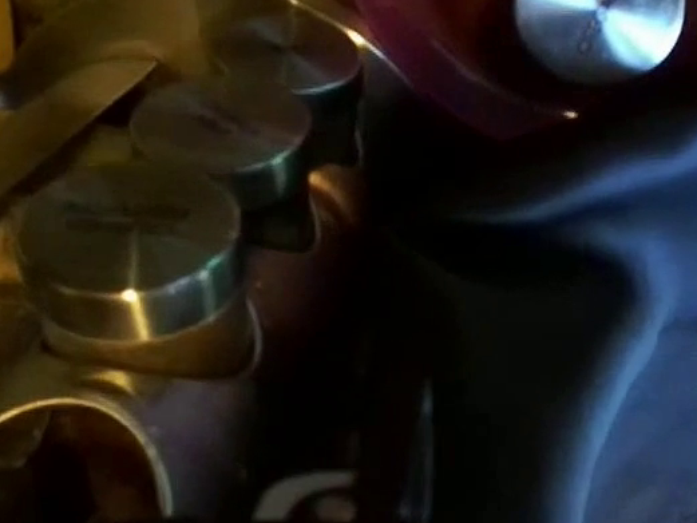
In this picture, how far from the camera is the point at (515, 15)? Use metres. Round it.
0.26 metres
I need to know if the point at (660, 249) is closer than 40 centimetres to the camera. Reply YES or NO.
YES
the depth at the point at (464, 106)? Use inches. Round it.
14 inches
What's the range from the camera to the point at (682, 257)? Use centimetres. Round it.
32 centimetres
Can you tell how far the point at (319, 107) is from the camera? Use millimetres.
284 millimetres
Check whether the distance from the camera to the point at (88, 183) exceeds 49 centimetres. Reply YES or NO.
NO
